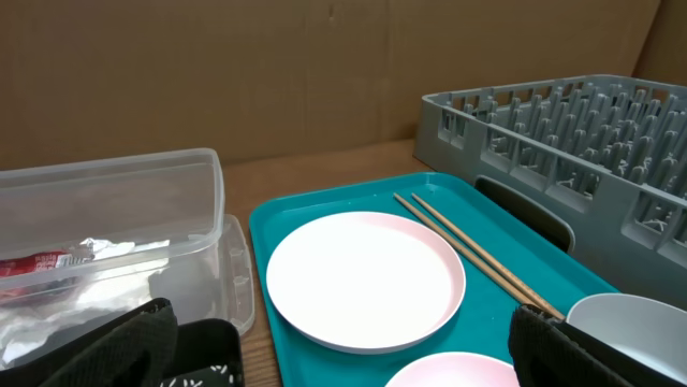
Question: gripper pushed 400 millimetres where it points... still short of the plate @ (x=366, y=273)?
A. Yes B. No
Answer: B

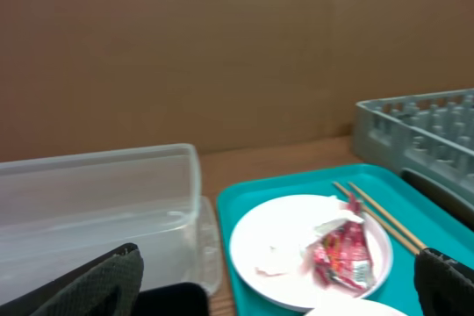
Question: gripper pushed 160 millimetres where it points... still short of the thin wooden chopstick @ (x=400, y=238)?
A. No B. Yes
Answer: B

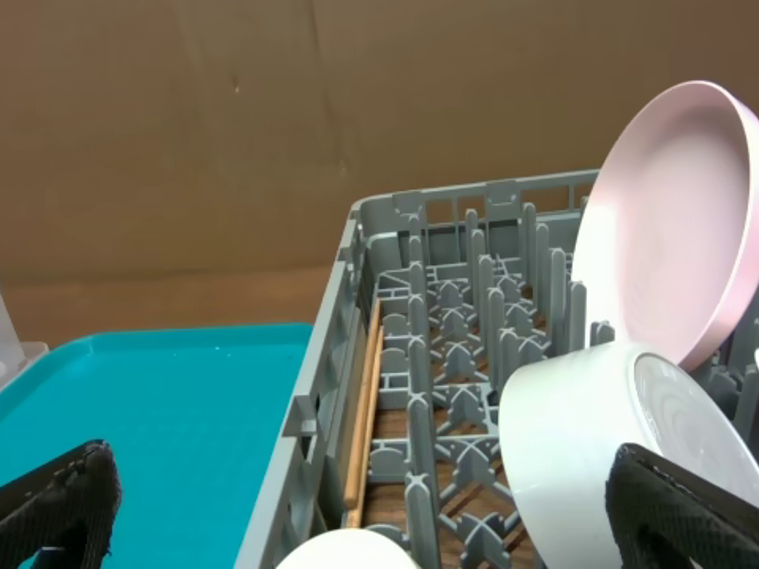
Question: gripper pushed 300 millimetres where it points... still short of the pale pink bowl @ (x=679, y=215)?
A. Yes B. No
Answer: B

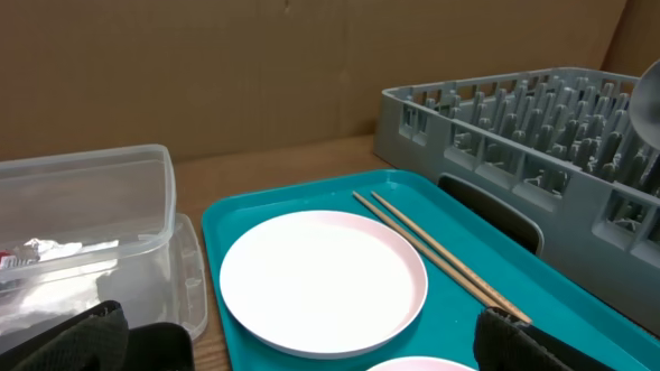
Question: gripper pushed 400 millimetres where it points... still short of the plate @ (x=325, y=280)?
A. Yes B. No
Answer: B

